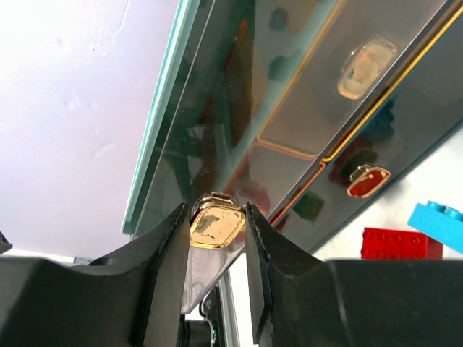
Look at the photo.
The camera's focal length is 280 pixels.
Should a planner that only sees the left half of the picture be able to grasp the red lego at x=383, y=243?
Answer: no
Scanning the image from left to right, would you reach the cyan lego at x=438, y=220 after or before the gripper?
Answer: after
A person stands in front of the camera, facing it. Which of their hands, left or right, is nearer to the cyan lego at x=438, y=220?
Answer: left
